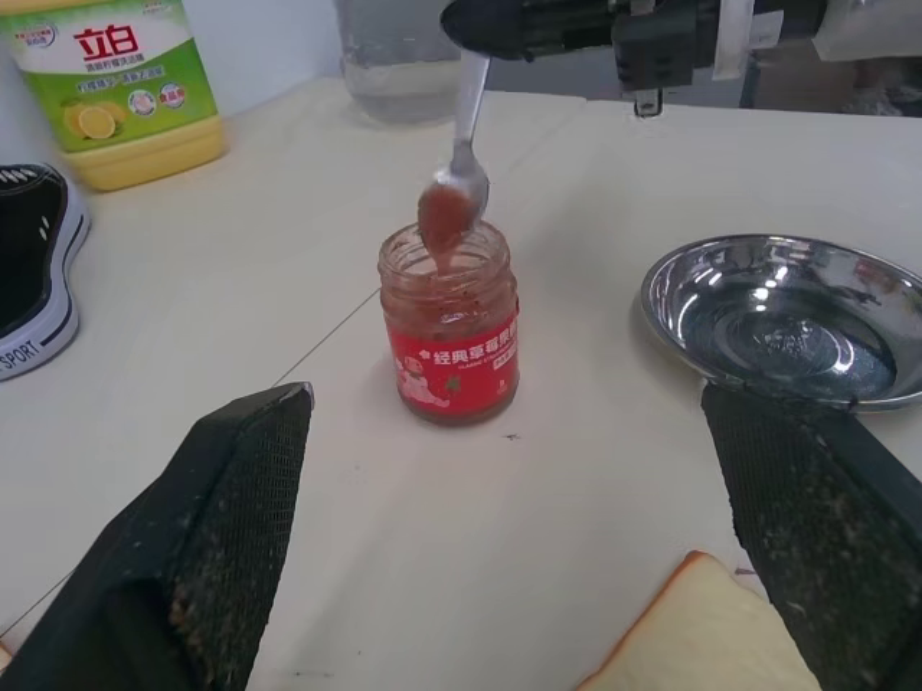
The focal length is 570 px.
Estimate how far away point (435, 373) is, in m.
0.237
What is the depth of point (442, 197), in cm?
20.8
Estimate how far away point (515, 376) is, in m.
0.263
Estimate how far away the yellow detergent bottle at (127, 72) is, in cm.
47.9
